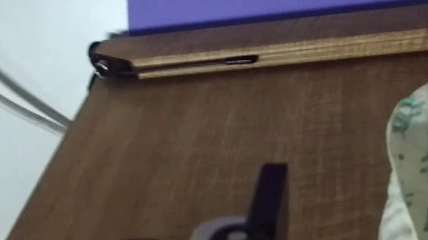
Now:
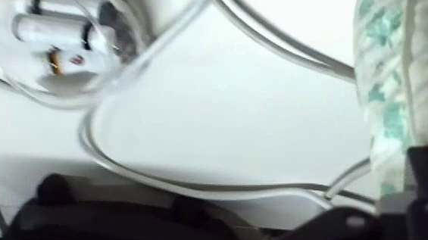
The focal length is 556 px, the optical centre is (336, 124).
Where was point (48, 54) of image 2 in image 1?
out of view
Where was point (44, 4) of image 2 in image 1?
out of view
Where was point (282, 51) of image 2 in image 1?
out of view
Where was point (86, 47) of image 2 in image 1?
out of view
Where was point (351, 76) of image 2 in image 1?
hidden
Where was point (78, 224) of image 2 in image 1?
out of view
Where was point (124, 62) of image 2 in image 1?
out of view
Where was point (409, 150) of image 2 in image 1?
moved
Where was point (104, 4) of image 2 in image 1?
out of view
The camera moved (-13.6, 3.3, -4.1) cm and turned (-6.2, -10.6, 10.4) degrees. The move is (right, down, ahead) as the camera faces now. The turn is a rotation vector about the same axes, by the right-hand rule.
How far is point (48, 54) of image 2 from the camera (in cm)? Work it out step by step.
In image 1: out of view, so can't triangulate
Depth ~ 51.3 cm
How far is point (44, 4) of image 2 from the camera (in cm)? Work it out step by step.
In image 1: out of view, so can't triangulate
Depth ~ 49.1 cm
